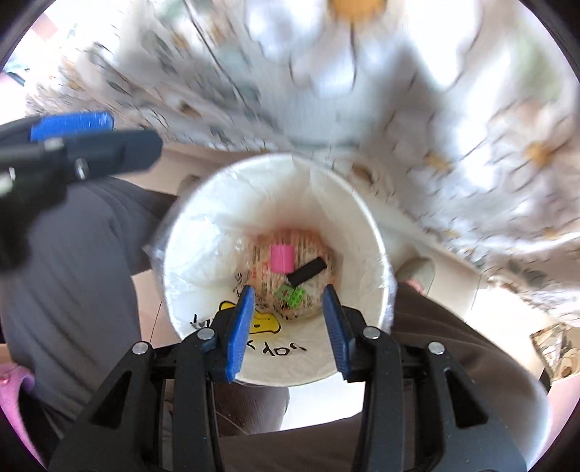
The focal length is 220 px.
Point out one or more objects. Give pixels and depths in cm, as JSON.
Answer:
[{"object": "black bar", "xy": [306, 276], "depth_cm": 46.3}, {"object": "green brick", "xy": [293, 297], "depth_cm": 46.1}, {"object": "pink block", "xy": [281, 258], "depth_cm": 43.8}, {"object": "white bin", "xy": [188, 232], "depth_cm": 25.0}]

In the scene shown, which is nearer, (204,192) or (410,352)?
(410,352)

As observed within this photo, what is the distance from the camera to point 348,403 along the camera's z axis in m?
0.463

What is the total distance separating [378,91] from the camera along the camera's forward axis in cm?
6.6

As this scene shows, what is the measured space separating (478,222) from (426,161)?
0.068 metres

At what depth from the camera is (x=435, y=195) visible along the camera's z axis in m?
0.114

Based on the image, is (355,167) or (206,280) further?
(206,280)

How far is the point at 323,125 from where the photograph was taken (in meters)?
0.108

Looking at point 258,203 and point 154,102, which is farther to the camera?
point 258,203

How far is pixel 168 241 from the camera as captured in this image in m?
0.225

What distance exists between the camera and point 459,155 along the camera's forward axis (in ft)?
0.232

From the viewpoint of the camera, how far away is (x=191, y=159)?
1.874ft

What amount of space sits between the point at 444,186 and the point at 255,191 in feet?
0.777

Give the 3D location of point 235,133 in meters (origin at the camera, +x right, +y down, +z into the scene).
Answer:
(-0.046, -0.093, 0.179)

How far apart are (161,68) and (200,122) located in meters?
0.082

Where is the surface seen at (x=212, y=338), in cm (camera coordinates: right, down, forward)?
(-2.8, 3.7, 7.3)

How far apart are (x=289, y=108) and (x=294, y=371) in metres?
0.244

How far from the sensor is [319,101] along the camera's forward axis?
3.38 inches
